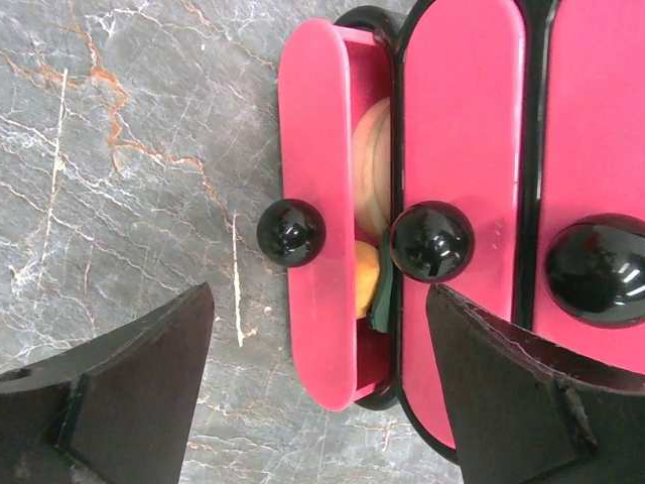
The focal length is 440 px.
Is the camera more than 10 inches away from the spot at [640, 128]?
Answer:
No.
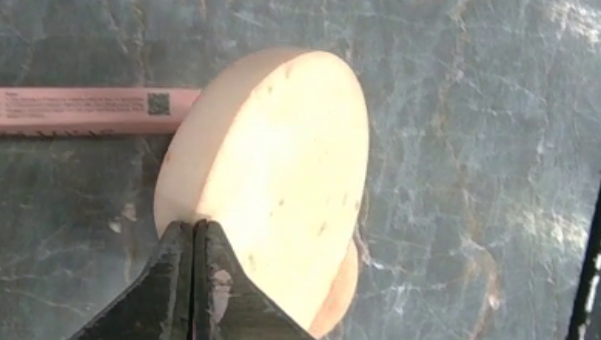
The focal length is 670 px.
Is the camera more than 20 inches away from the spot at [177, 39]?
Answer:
No.
